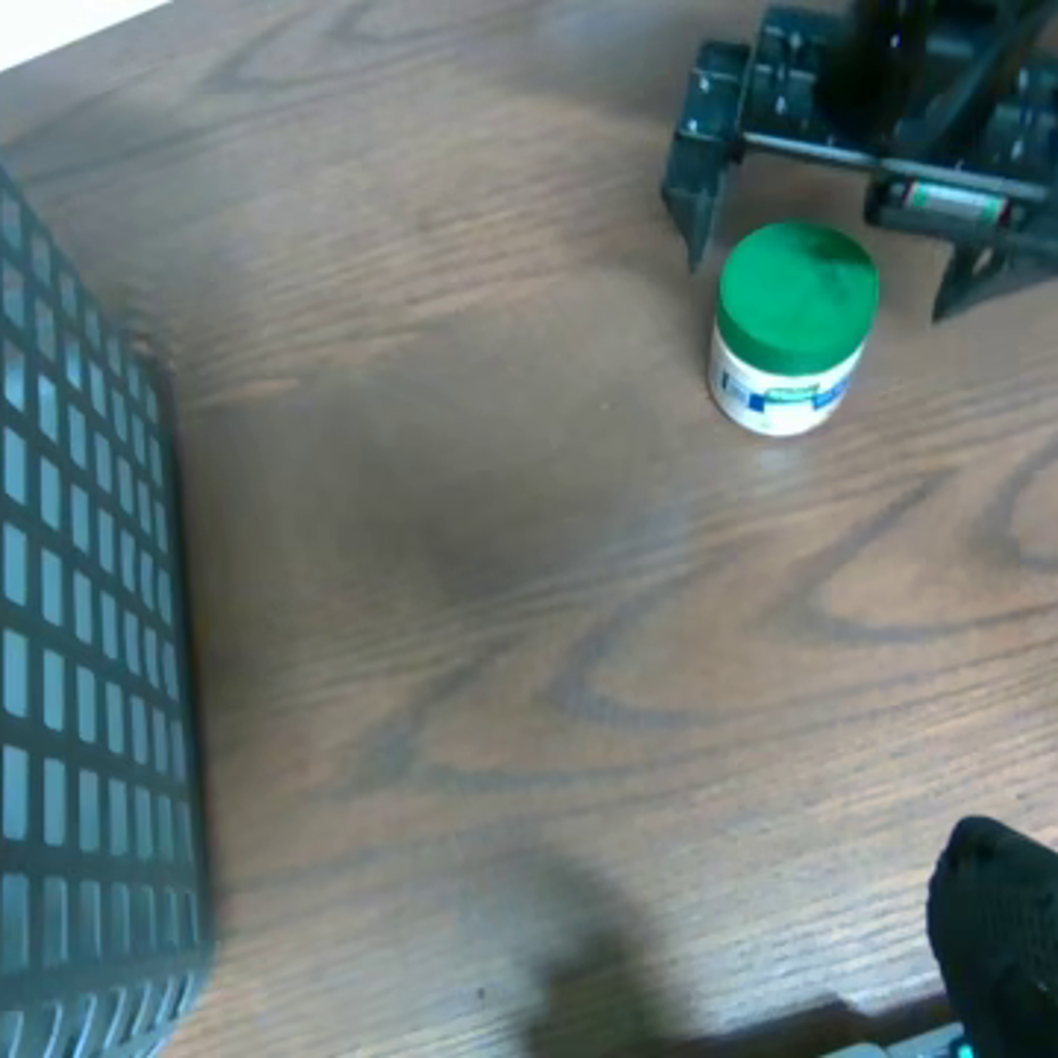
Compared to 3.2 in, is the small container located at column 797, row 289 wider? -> No.
